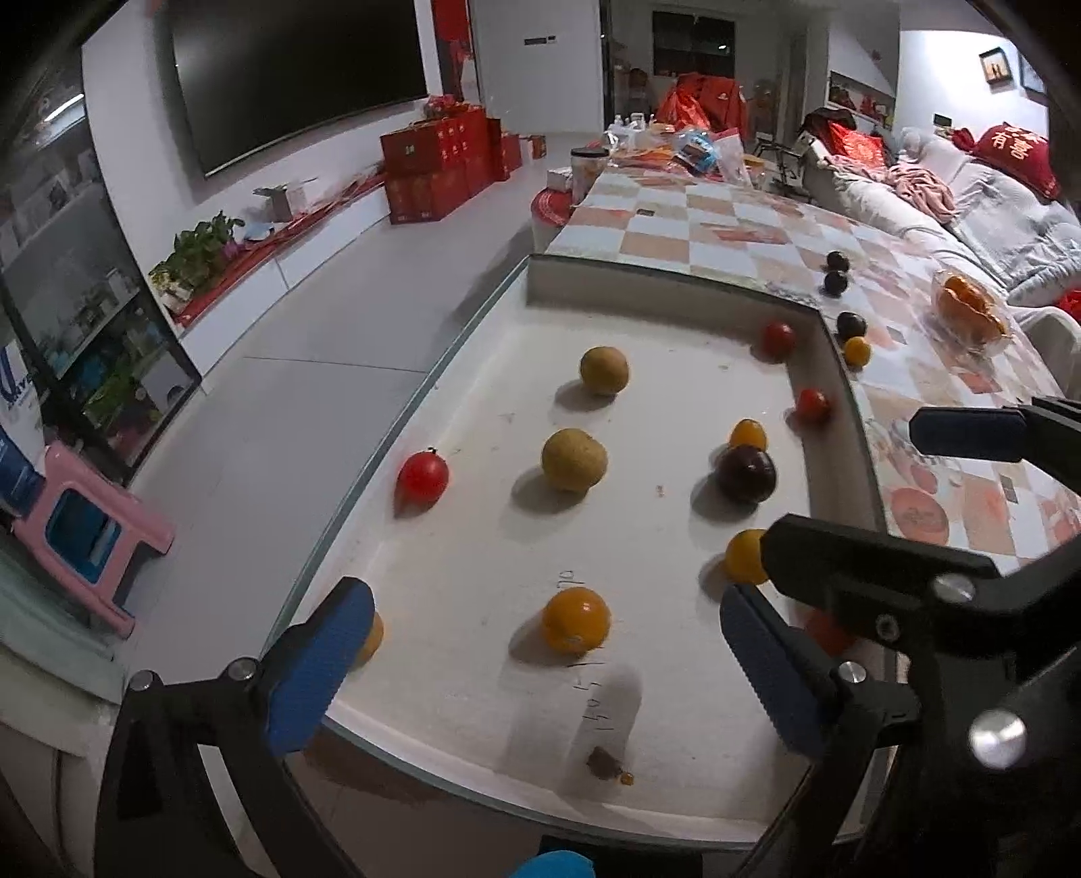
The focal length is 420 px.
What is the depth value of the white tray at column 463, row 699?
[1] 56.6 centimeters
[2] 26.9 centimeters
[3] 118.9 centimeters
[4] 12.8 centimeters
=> 4
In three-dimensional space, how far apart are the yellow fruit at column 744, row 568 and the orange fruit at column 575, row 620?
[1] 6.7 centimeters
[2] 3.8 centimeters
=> 1
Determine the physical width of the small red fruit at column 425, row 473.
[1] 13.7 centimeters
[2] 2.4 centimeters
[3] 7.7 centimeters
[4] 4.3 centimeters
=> 2
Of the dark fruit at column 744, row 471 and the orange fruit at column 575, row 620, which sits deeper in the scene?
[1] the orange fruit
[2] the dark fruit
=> 2
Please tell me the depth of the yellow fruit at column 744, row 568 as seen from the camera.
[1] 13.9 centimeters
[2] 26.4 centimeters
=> 1
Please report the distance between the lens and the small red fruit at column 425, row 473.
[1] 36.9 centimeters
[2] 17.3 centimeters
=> 2
